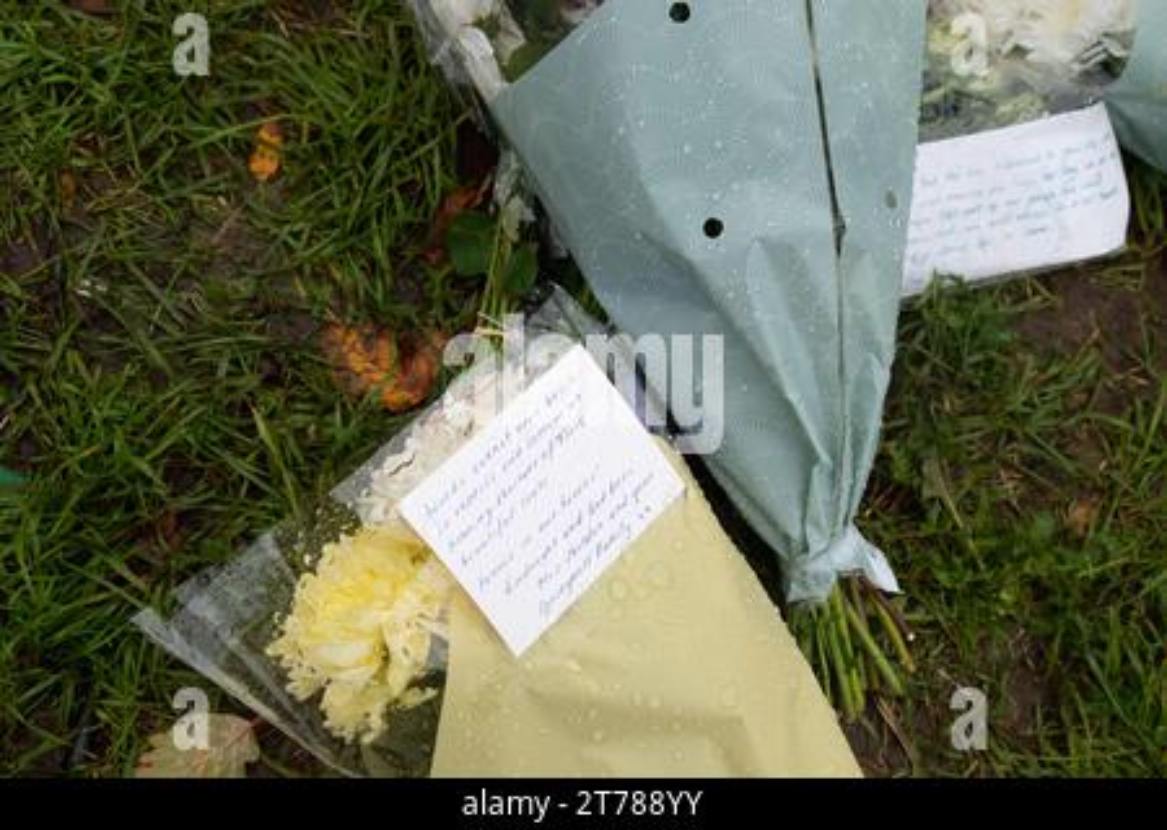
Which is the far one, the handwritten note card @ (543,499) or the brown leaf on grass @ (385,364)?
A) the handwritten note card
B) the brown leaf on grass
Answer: B
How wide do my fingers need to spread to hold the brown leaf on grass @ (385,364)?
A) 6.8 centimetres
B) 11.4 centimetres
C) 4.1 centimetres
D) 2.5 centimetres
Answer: C
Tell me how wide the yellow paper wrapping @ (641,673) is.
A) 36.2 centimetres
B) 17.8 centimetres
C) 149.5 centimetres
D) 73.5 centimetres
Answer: B
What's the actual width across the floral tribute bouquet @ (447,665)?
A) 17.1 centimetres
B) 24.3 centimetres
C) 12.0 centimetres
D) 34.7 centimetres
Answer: B
